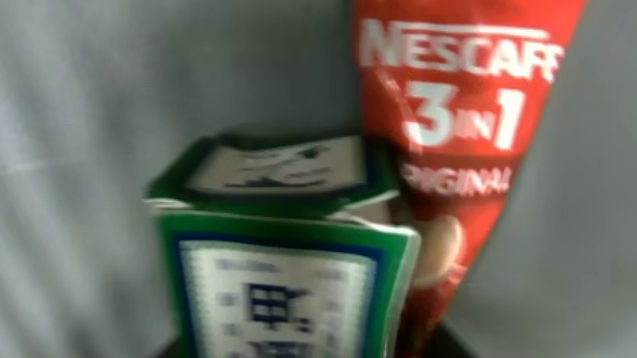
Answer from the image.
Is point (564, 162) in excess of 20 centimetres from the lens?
no

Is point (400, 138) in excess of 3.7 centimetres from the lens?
yes

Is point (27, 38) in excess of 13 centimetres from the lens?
no

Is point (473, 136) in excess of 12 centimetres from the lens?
no

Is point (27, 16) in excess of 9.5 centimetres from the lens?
no

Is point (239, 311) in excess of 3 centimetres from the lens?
yes

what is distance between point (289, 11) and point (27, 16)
4.4 centimetres

